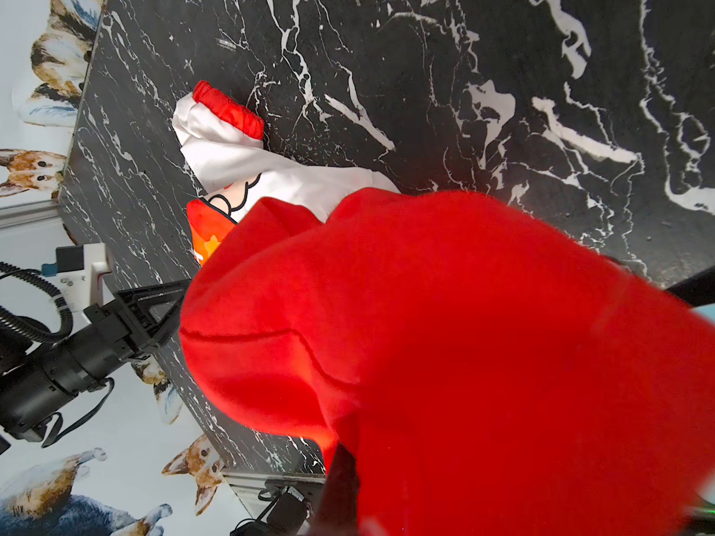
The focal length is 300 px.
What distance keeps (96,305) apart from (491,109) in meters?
0.421

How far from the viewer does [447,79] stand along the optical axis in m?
0.228

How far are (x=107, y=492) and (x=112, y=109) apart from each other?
0.715 metres

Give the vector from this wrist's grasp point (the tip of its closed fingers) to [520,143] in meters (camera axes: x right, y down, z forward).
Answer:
(0.117, -0.137, 0.124)

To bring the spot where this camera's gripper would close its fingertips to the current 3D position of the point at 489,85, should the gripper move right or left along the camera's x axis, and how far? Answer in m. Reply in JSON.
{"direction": "right", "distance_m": 0.093}

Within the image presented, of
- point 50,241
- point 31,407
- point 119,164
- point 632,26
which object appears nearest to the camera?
point 632,26

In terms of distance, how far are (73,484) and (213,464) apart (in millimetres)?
280

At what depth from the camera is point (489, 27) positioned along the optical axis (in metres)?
0.205

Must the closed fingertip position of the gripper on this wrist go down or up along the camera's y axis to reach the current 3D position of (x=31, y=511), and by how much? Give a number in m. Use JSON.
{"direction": "down", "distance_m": 0.375}

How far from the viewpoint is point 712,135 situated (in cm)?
17.1

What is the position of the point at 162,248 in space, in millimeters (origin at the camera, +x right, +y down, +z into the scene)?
(-342, -32, 535)

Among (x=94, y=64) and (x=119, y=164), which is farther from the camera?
(x=119, y=164)

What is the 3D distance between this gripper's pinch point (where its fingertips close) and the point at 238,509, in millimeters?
960

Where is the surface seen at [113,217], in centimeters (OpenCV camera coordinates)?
(-46.7, -9.0, 58.4)

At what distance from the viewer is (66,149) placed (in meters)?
0.602

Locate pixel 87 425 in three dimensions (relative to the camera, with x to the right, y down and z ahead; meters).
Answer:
(-0.587, 0.320, 0.657)

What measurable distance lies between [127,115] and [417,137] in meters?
0.442

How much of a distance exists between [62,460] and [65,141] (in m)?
0.593

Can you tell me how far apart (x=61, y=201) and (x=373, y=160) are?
2.565ft

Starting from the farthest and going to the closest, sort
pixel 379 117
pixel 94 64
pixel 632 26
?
pixel 94 64, pixel 379 117, pixel 632 26

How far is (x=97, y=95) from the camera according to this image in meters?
0.463

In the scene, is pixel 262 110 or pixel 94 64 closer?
pixel 262 110

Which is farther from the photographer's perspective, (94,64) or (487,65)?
(94,64)

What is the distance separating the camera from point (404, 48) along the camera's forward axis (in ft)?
0.772

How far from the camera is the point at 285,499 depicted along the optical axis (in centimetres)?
58.9

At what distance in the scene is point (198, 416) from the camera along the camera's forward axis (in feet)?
2.447

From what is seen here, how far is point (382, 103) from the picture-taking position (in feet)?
0.846
